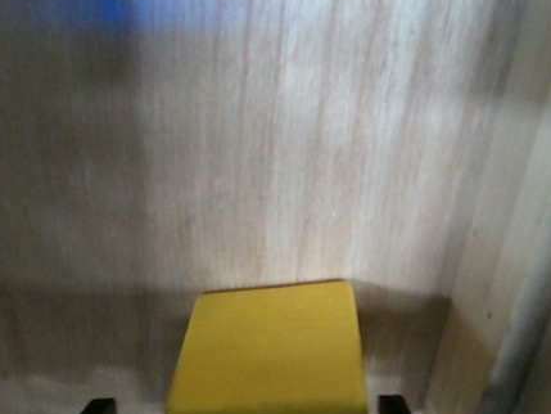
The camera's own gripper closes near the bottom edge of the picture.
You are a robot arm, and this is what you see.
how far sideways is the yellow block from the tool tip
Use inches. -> 0.3 in to the right.
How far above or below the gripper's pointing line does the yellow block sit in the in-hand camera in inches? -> 0.8 in up.
